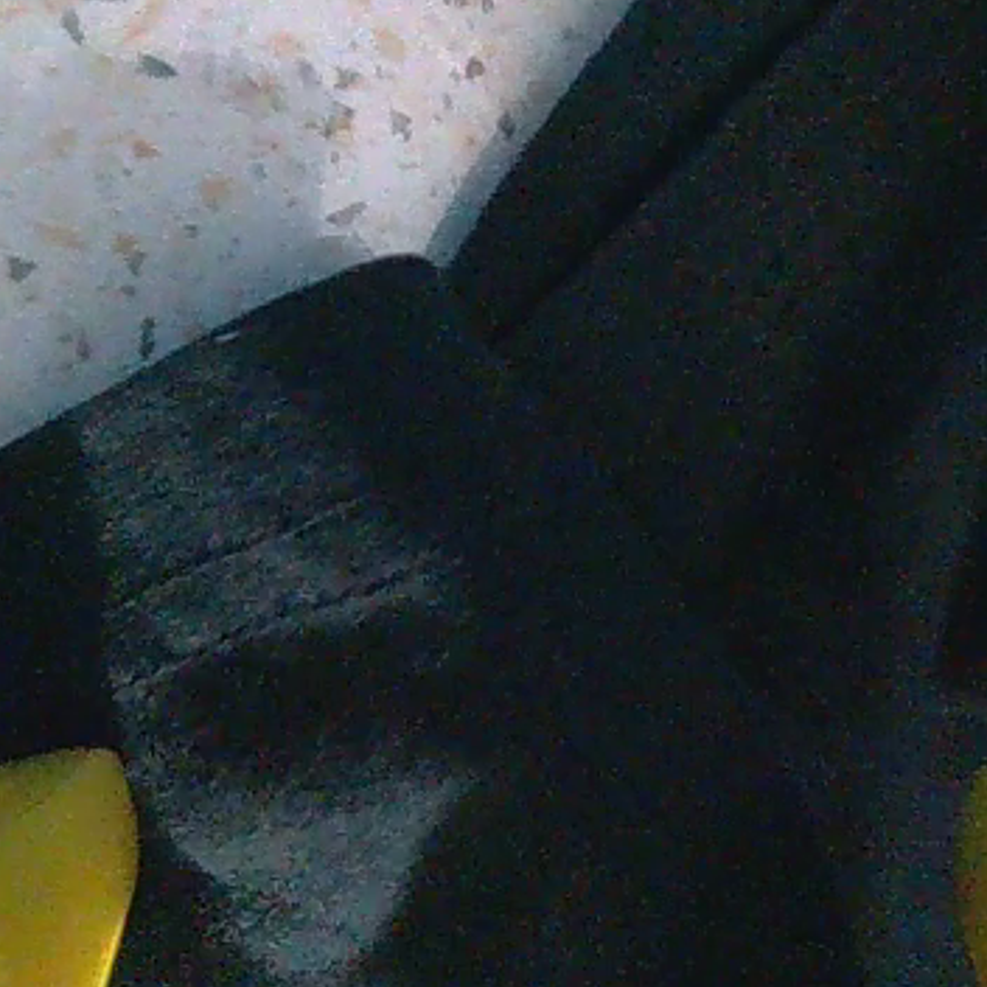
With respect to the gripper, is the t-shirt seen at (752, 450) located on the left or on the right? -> right
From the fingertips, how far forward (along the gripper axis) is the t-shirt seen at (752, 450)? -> around 3.2 centimeters
